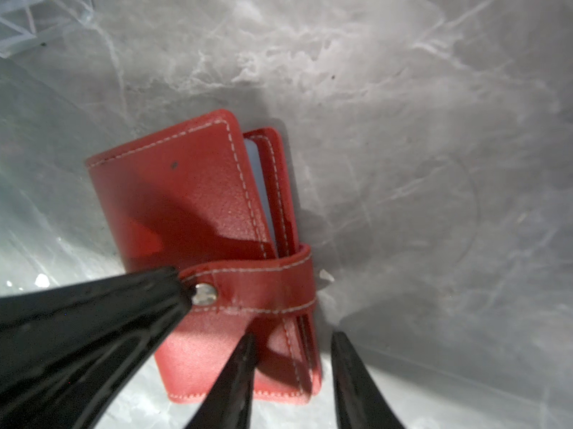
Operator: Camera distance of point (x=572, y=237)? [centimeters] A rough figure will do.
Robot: 7 centimeters
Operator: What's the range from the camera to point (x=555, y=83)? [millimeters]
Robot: 60 millimeters
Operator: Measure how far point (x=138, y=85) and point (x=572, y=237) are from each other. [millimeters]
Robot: 155 millimeters
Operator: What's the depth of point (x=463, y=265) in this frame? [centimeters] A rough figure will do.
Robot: 8 centimeters
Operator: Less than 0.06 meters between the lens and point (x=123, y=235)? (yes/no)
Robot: no
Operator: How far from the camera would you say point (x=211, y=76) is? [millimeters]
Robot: 88 millimeters
